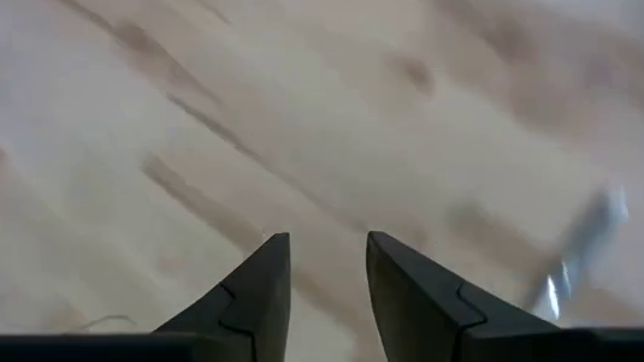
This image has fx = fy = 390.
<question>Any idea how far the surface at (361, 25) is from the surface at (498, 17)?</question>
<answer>7.6 centimetres</answer>
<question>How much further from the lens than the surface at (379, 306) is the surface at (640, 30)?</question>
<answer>10.7 centimetres</answer>
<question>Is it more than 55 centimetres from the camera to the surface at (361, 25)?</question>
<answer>nope</answer>
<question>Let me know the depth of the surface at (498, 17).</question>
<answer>22.6 centimetres</answer>
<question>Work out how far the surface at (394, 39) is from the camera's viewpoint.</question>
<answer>23.1 centimetres</answer>
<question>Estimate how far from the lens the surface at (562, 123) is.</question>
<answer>21.7 centimetres</answer>
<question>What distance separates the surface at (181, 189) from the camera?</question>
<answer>23.8 centimetres</answer>
